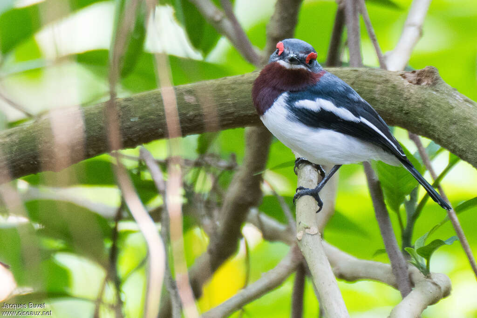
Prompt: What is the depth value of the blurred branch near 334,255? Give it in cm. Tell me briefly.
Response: The camera sees the blurred branch near 334,255 at a depth of 35 centimetres.

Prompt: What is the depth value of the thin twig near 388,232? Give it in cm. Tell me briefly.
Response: The camera sees the thin twig near 388,232 at a depth of 29 centimetres.

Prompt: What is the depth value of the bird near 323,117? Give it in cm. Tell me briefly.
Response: The camera sees the bird near 323,117 at a depth of 30 centimetres.

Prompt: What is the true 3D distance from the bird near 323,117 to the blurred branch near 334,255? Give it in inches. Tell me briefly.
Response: As the crow flies, the bird near 323,117 to the blurred branch near 334,255 is 3 inches.

